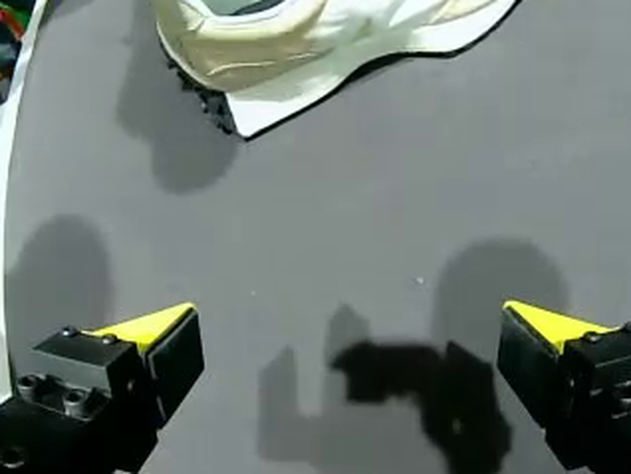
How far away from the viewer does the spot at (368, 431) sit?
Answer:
The depth is 0.217 metres.
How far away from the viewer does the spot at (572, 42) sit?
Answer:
The depth is 0.238 metres.
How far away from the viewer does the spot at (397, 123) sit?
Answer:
The depth is 0.258 metres.
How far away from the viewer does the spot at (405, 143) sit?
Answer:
The depth is 0.253 metres.
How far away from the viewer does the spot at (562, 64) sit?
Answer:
The depth is 0.237 metres.
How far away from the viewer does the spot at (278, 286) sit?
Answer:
The depth is 0.251 metres.
